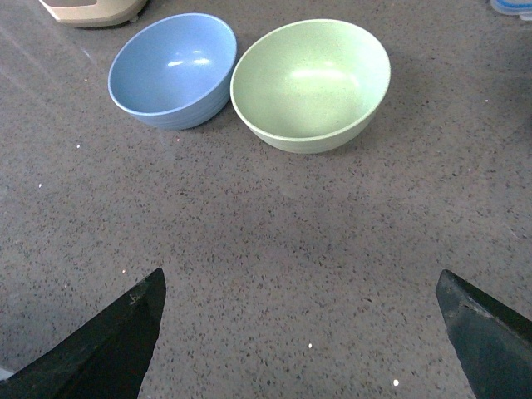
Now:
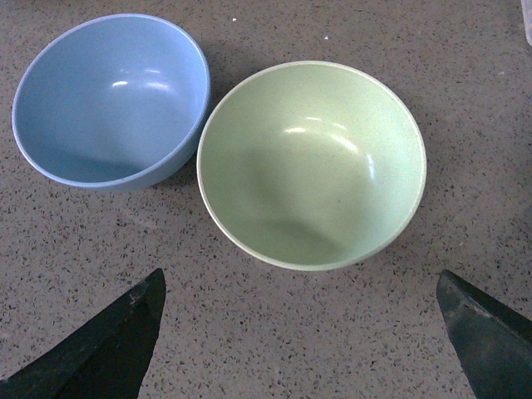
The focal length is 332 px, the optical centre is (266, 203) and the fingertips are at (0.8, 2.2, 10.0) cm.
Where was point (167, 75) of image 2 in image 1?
[207, 53]
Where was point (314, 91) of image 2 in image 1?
[310, 41]
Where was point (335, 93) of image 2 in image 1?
[326, 40]
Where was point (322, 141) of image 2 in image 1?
[321, 78]
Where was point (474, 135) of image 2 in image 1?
[442, 65]
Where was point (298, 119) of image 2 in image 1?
[302, 65]
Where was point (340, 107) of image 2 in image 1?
[331, 50]
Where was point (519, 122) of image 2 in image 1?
[478, 51]
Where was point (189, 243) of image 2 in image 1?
[228, 164]
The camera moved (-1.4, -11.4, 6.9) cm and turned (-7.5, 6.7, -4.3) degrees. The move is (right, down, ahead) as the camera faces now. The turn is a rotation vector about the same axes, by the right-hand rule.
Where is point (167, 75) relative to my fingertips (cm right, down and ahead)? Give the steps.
Same point in image 1: (207, 53)
Lens distortion: small
Without the rotation = (207, 53) rotated by (7.5, -6.7, 4.3) degrees = (174, -14)
Shift in y = -14 - 75 = -89 px
Pixels from centre = -14 - 203 = -217 px
Depth = (focal length * move down - pixels from centre * move ahead) / shift = (332 * (-11.4) - (-217) * 6.9) / (-89) = (-3784.8 - (-1497.3)) / (-89) = -2287.5 / (-89) = 25.7 cm
Right of the camera = (x - centre x) * depth / focal length = (167 - 266) * 25.7 / 332 = -7.7 cm
Down from the camera = (y - centre y) * depth / focal length = (75 - 203) * 25.7 / 332 = -9.9 cm
From the fingertips = (right, down, depth) - fingertips = (-7.7, -9.9, 25.7) - (0.8, 2.2, 10.0) = (-8.5, -12.1, 15.7) cm
Between the fingers? no
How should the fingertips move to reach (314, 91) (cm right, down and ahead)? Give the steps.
Same point in image 1: (310, 41)
Lens distortion: small
Without the rotation = (310, 41) rotated by (7.5, -6.7, 4.3) degrees = (287, -12)
Shift in y = -12 - 91 = -103 px
Pixels from centre = -12 - 203 = -215 px
Depth = (focal length * move down - pixels from centre * move ahead) / shift = (332 * (-11.4) - (-215) * 6.9) / (-103) = (-3784.8 - (-1483.5)) / (-103) = -2301.3 / (-103) = 22.3 cm
Right of the camera = (x - centre x) * depth / focal length = (314 - 266) * 22.3 / 332 = 3.2 cm
Down from the camera = (y - centre y) * depth / focal length = (91 - 203) * 22.3 / 332 = -7.5 cm
From the fingertips = (right, down, depth) - fingertips = (3.2, -7.5, 22.3) - (0.8, 2.2, 10.0) = (2.4, -9.7, 12.3) cm
Between the fingers? no
